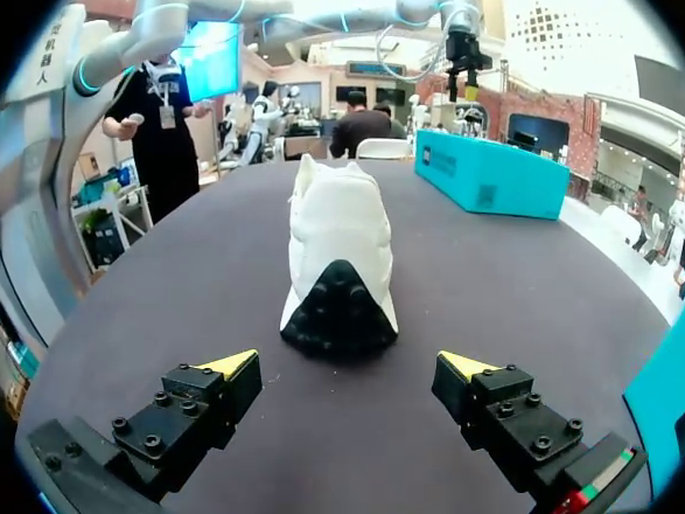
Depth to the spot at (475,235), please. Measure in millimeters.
I'd estimate 344 millimeters.
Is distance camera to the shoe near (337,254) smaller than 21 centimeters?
Yes.
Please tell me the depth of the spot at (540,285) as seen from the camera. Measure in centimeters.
About 23.0 centimeters from the camera.
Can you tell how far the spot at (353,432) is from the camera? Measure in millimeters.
The camera is 119 millimeters from the spot at (353,432).
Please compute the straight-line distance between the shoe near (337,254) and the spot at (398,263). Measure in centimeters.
Roughly 16.0 centimeters.
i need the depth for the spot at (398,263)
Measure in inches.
Approximately 10.9 inches.
